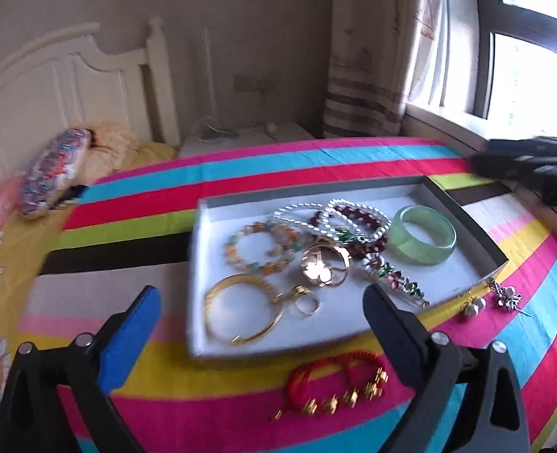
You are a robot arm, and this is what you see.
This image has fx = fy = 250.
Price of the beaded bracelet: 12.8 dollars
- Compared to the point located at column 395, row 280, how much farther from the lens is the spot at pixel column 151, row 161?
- Just about 579 mm.
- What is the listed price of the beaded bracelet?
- 12.8 dollars
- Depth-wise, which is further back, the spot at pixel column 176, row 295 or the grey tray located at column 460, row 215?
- I'd go with the grey tray located at column 460, row 215.
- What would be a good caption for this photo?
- A robot gripper reaches toward a tray of jewellery on a brightly striped cloth.
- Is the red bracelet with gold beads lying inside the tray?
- No, it is lying on the striped cloth outside the tray.
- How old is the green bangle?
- Can't tell from the photo.
